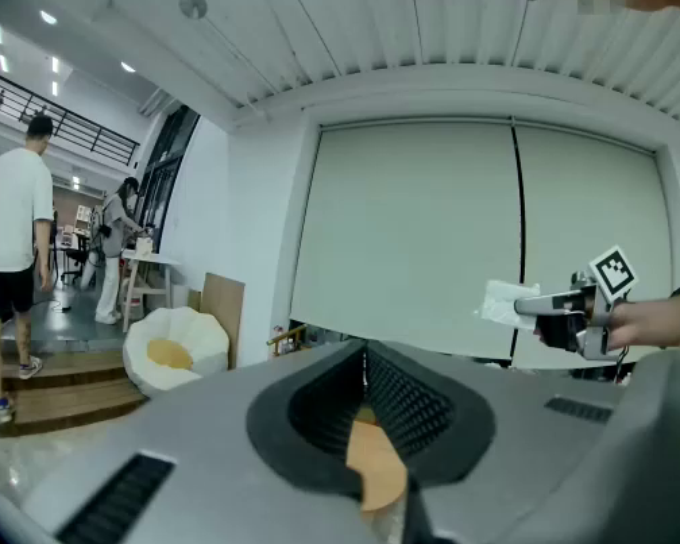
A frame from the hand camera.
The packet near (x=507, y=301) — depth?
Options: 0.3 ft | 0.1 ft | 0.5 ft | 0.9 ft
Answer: 0.9 ft
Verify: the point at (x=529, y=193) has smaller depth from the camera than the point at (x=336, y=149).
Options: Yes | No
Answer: Yes
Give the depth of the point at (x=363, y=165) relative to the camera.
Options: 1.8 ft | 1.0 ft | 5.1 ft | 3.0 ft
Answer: 5.1 ft
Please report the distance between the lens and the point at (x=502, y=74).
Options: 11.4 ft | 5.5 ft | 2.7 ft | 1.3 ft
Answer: 2.7 ft
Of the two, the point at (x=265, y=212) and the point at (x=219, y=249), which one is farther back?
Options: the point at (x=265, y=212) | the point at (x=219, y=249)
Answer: the point at (x=219, y=249)
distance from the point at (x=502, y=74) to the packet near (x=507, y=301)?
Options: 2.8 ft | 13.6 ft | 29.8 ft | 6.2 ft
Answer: 6.2 ft
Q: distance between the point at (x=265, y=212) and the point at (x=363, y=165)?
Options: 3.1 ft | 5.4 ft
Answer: 3.1 ft
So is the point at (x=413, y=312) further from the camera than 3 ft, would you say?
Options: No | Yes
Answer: Yes
